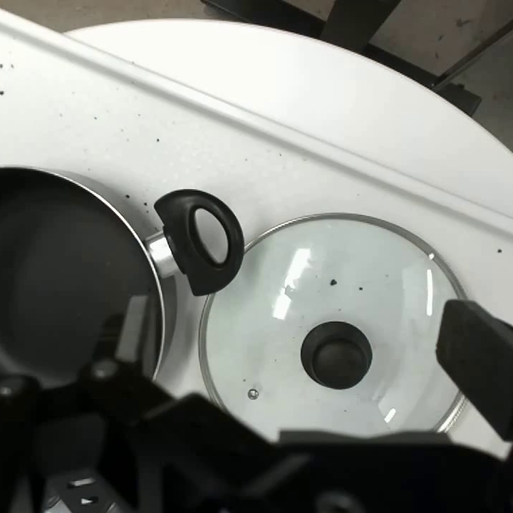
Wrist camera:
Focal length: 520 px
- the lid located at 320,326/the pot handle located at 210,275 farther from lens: the lid
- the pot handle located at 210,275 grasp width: 0.056 metres
